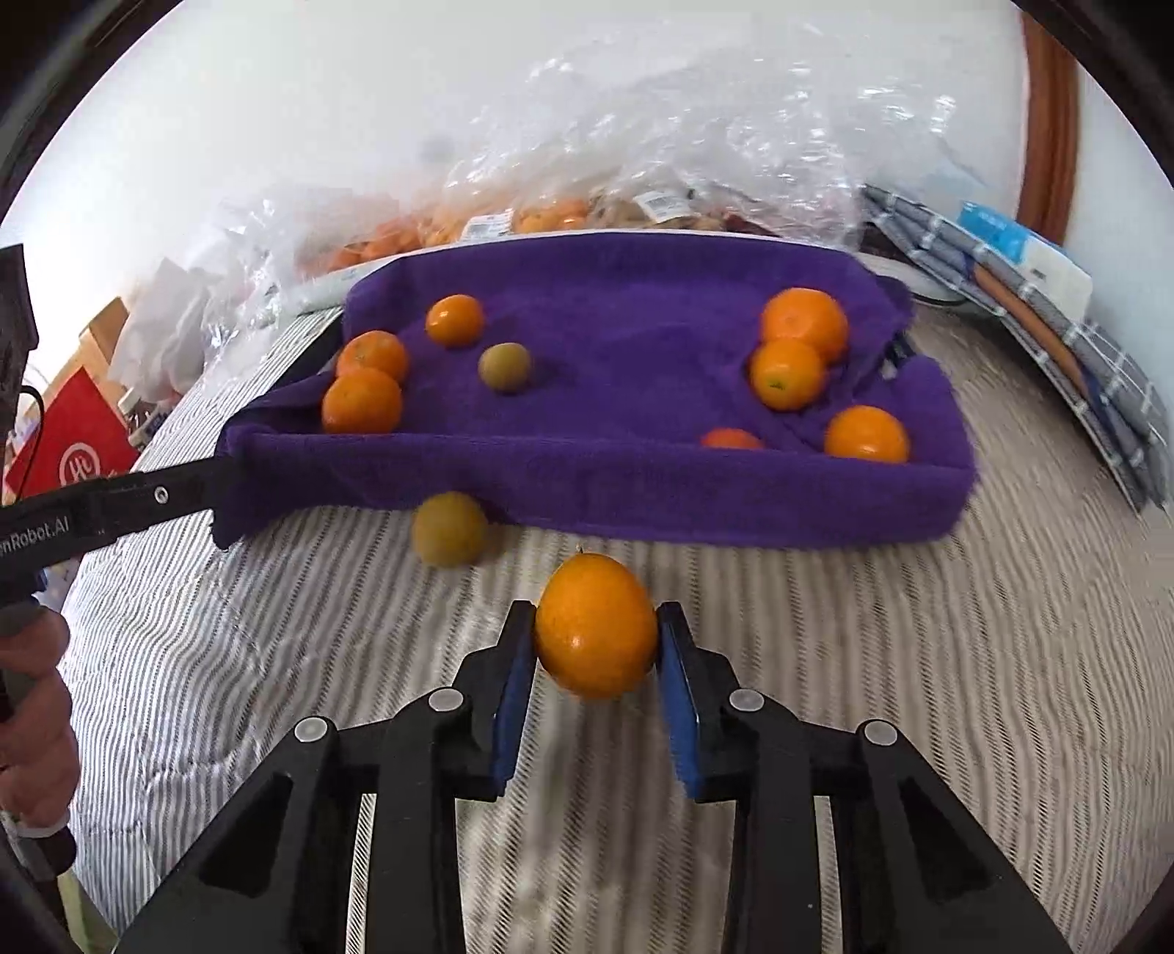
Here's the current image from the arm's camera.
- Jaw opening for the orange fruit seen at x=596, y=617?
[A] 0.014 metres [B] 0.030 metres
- [B] 0.030 metres
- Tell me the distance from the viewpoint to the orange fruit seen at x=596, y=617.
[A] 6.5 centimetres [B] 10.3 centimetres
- [B] 10.3 centimetres
